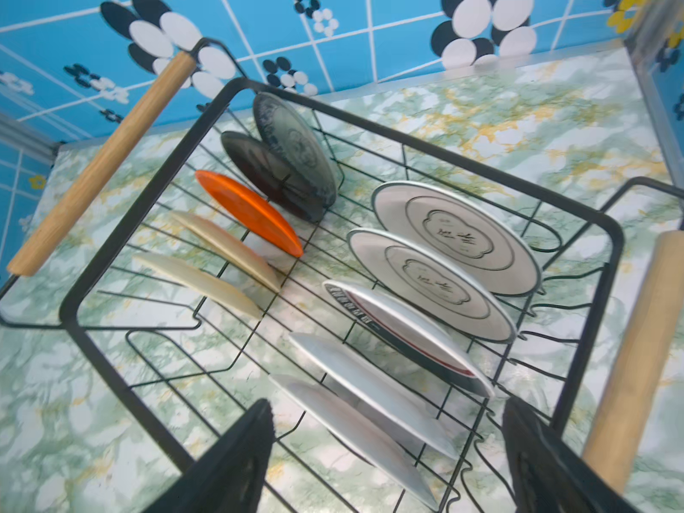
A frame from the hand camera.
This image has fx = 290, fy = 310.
I'd like the distance from the camera to the spot at (162, 150).
59.6 centimeters, roughly.
Find the distance between the spot at (59, 77) and the camera.
Somewhere near 58.6 centimeters.
How far away does the spot at (558, 52) sit from the point where this was shot?
Around 41.0 centimeters.
Under 46 centimeters from the camera, the spot at (162, 141)?
no
